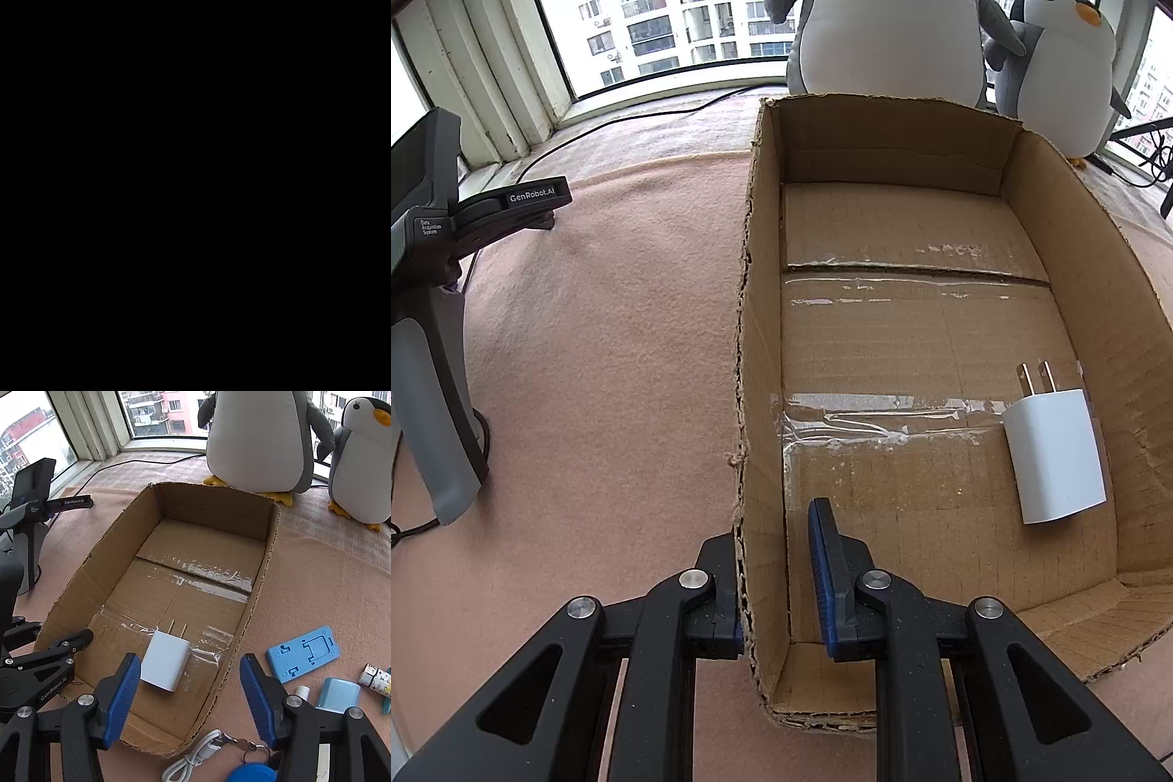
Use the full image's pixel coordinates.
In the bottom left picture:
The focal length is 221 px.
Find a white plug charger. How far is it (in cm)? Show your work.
Position in the image: (165, 662)
Endpoints: (148, 646), (186, 661)
Apparent size = √((186 - 148)² + (661 - 646)²) = 41 px
Physical size ≈ 3.7 cm
Depth = focal length · physical size / apparent size = 221 · 3.7 / 41 = 19.9 cm
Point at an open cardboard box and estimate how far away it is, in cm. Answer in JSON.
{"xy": [213, 511], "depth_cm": 26.2}
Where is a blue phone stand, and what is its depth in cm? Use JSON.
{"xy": [304, 653], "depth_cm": 19.2}
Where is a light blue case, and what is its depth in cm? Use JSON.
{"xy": [337, 694], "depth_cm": 15.1}
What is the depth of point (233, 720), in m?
0.18
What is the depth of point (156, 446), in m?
0.44
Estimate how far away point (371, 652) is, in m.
0.18
